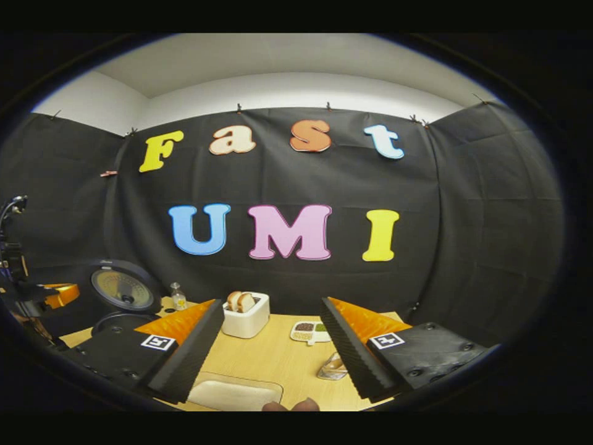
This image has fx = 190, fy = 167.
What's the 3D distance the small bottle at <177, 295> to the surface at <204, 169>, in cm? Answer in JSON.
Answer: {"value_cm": 68.6}
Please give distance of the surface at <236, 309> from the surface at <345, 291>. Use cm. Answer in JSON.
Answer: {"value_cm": 49.7}
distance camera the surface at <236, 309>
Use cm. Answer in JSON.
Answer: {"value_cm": 54.8}
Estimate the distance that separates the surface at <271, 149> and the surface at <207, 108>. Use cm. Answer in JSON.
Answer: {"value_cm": 54.8}
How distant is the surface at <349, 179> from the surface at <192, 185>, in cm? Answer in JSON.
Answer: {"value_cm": 73.0}
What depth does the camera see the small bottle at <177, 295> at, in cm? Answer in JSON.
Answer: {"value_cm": 64.1}
